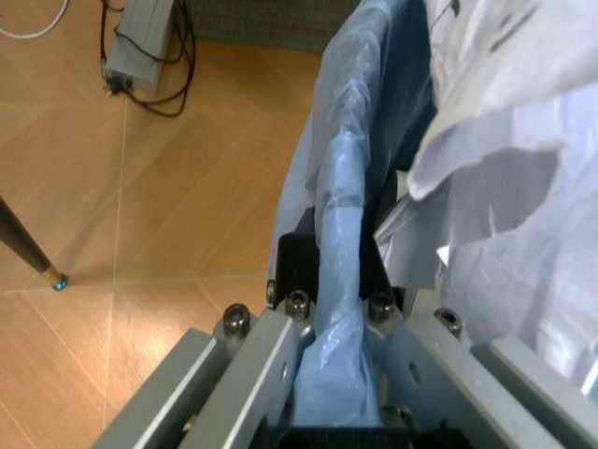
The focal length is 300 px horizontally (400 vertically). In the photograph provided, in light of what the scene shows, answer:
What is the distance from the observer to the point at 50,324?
711 millimetres

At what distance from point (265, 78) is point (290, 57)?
0.110m

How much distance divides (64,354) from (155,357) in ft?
0.657

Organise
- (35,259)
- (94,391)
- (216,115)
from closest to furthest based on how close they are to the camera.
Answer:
(35,259), (94,391), (216,115)

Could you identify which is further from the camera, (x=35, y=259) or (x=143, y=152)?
(x=143, y=152)

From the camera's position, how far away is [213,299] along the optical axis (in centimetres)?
80.2

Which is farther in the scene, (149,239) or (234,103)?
(234,103)

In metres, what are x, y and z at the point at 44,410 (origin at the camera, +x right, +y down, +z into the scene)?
(-0.561, 0.306, 0.670)

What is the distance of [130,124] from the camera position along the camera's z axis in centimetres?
86.5

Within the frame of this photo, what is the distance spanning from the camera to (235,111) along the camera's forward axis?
37.12 inches

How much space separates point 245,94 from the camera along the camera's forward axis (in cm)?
96.3

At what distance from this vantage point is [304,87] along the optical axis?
1012 millimetres

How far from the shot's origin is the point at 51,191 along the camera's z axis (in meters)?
0.782

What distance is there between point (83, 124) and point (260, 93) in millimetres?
507

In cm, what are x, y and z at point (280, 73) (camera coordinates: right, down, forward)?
(-5.3, -38.1, 100.9)

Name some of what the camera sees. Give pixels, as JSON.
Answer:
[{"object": "trash bin", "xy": [341, 308]}]

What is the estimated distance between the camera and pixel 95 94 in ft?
2.840

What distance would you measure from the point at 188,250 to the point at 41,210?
36.9 cm
